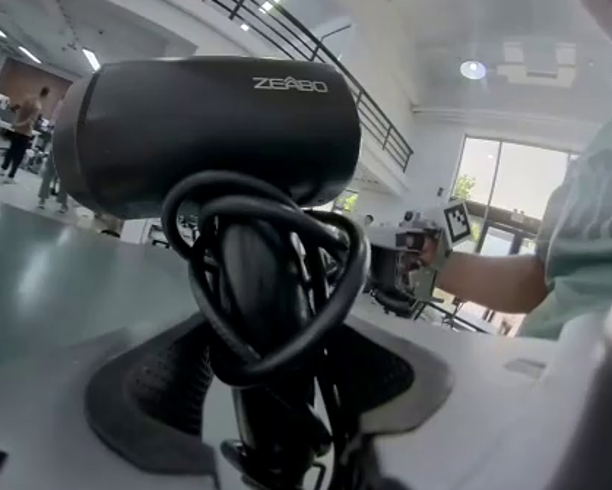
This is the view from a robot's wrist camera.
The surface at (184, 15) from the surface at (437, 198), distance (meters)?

approximately 6.15 m

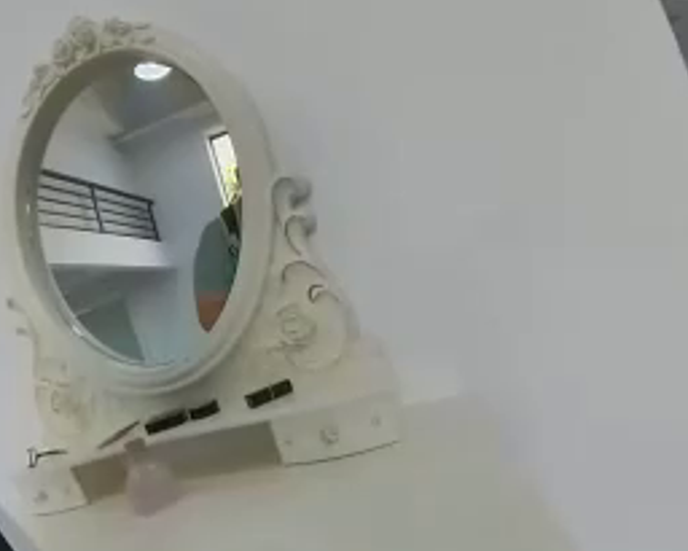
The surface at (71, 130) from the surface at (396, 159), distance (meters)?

approximately 0.66 m

